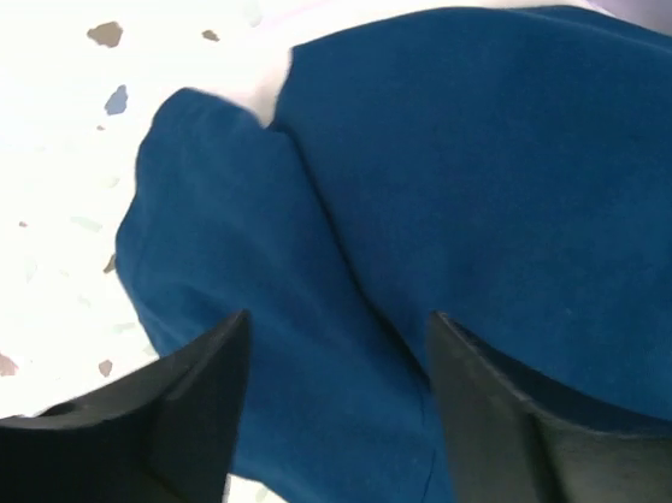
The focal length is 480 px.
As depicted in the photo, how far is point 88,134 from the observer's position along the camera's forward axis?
0.929 ft

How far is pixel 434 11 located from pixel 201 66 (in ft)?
0.518

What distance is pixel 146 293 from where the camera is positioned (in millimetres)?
214

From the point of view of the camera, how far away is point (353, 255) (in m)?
0.190

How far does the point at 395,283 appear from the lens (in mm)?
188

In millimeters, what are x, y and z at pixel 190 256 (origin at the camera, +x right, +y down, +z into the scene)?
(-60, 2, 198)

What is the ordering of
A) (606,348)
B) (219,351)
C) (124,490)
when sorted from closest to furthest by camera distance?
(124,490), (219,351), (606,348)

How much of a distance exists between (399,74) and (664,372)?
149 millimetres

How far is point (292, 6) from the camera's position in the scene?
0.986ft

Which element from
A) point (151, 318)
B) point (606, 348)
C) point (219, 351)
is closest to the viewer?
point (219, 351)

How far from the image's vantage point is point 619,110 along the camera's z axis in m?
0.173

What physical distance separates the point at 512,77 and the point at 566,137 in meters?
0.031

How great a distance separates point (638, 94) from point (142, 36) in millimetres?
263

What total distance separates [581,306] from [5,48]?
0.327 meters

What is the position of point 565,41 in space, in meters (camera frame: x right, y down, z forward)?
(0.088, -0.080, 0.181)

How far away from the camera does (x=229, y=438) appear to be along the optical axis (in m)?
0.126

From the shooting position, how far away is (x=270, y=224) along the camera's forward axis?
0.183 m

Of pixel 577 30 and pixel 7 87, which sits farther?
pixel 7 87

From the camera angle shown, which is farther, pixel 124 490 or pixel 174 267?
pixel 174 267

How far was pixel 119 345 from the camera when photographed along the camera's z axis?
0.292 metres

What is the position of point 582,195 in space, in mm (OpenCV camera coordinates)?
(92, -21, 176)

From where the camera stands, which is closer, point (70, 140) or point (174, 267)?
point (174, 267)

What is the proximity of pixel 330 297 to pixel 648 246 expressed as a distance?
0.386ft
